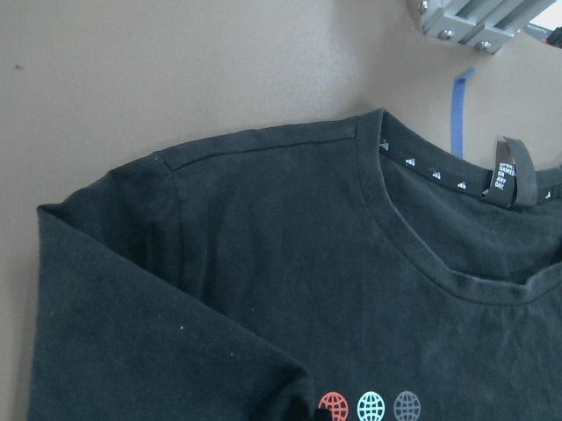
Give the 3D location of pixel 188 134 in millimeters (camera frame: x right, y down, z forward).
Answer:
(-54, -46, 239)

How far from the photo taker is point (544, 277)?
0.281 metres

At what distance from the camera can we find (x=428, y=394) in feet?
0.794

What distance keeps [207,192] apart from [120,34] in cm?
10.7

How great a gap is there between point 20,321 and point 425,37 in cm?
31.3

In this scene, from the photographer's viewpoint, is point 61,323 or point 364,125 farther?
point 364,125

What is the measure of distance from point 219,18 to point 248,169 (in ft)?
0.333

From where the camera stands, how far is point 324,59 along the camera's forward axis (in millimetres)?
274

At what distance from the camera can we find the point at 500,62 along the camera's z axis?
1.043ft

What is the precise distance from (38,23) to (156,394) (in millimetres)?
210

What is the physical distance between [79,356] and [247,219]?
0.108 m

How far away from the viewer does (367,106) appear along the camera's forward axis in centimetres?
27.6

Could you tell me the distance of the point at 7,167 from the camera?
208mm

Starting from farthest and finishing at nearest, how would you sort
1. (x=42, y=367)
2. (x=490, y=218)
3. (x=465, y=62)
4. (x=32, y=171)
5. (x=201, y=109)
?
(x=465, y=62) > (x=490, y=218) > (x=201, y=109) > (x=32, y=171) > (x=42, y=367)

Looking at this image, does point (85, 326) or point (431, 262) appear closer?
point (85, 326)

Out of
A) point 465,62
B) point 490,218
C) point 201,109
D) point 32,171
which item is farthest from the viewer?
point 465,62

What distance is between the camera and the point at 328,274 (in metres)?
0.240

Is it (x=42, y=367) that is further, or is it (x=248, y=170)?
(x=248, y=170)

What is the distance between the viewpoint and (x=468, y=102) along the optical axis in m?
0.301

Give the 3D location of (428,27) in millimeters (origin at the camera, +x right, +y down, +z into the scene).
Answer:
(106, -134, 295)

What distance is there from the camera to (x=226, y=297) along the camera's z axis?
0.729 ft

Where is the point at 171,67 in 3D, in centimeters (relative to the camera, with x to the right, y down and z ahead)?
(-6.5, -8.7, 24.4)

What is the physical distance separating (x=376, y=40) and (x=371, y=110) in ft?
0.180
